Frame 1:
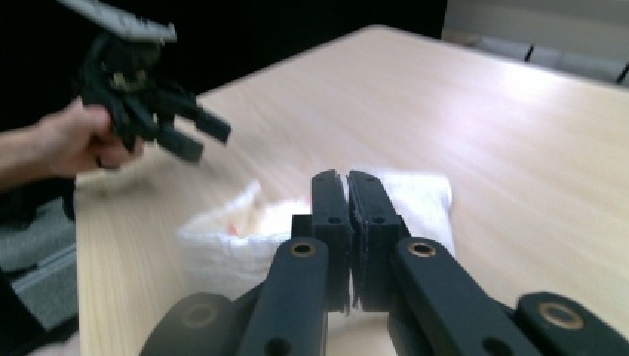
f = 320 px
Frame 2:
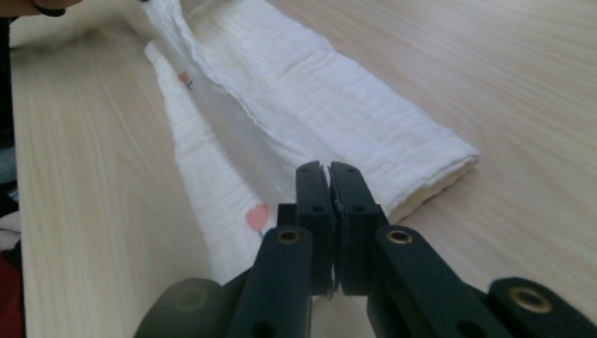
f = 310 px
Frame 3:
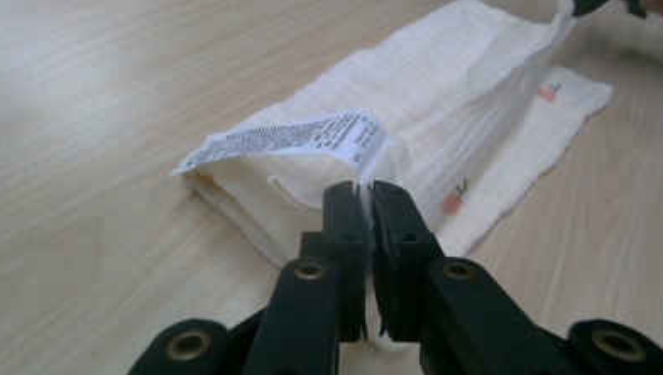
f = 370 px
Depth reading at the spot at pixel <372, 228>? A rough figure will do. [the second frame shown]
75 mm.
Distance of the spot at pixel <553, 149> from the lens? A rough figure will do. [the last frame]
231 mm.
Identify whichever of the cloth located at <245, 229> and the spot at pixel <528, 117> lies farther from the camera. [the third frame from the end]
The spot at pixel <528, 117>.
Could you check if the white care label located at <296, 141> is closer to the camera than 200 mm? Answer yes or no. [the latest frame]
Yes.
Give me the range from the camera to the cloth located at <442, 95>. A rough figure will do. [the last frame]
223 mm.
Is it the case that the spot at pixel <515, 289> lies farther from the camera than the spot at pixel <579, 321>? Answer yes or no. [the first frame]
Yes.
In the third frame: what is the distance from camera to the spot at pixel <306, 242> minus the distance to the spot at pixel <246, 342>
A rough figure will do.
24 mm.
